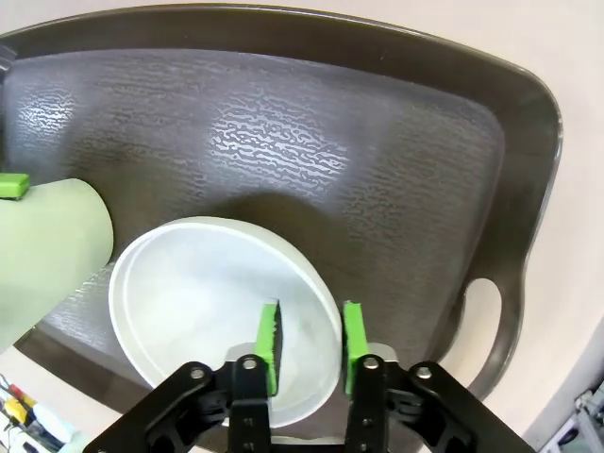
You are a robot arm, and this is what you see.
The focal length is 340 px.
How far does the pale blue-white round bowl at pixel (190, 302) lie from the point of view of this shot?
That's 17.0 centimetres.
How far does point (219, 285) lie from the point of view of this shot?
That's 16.9 centimetres.
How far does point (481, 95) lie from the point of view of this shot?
That's 13.5 centimetres.
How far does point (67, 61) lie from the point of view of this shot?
That's 16.5 centimetres.
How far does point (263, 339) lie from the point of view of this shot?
That's 12.0 centimetres.
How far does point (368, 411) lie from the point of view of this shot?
That's 8.5 centimetres.
